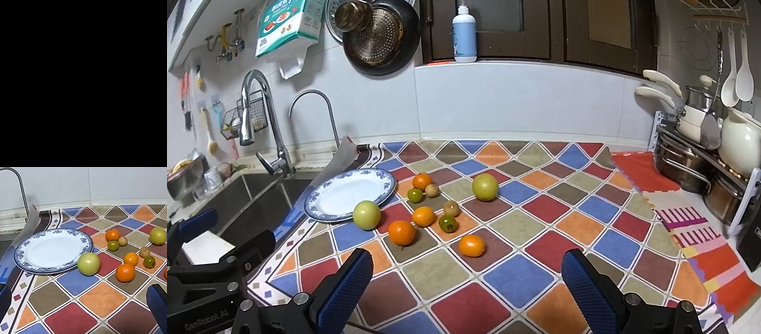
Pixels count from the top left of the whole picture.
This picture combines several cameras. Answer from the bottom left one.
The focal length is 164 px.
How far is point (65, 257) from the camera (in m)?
0.420
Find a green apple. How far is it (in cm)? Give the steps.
Position in the image: (88, 263)
Endpoints: (83, 254), (94, 274)
Size in the image = sqrt((94 - 83)**2 + (274 - 254)**2) = 23 px
Physical size ~ 4.9 cm
Distance from the camera = focal length * physical size / size in the image = 164 * 4.9 / 23 = 34.9 cm
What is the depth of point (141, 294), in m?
0.292
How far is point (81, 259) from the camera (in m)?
0.346
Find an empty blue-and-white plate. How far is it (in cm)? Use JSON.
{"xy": [38, 265], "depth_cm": 39.7}
